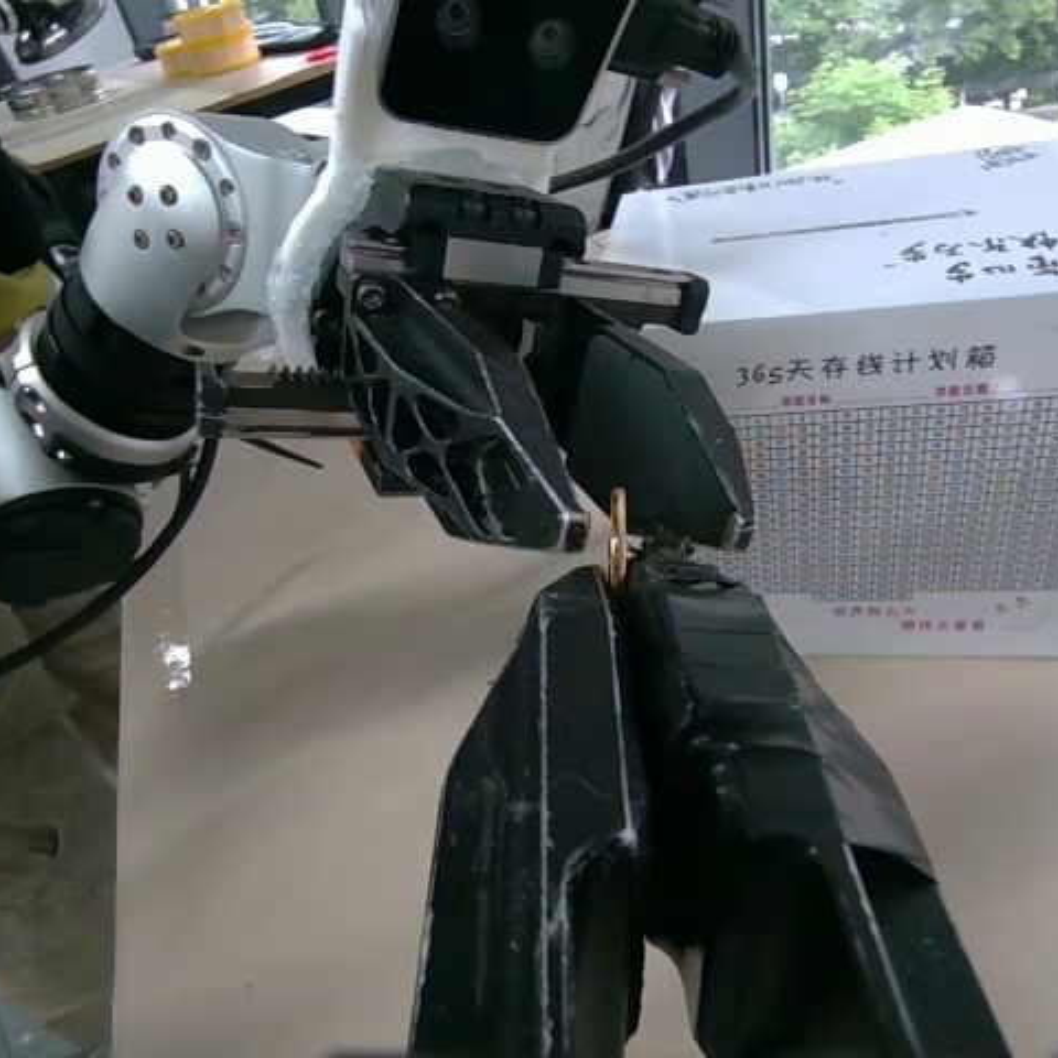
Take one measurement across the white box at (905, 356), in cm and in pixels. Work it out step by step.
Real span ≈ 17.6 cm
Edge pixels: (883, 164), (940, 655)
Span in the image = √((940 - 883)² + (655 - 164)²) = 494 px
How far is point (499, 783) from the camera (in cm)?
6.2
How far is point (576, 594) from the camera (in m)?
0.082
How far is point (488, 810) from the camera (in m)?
0.061
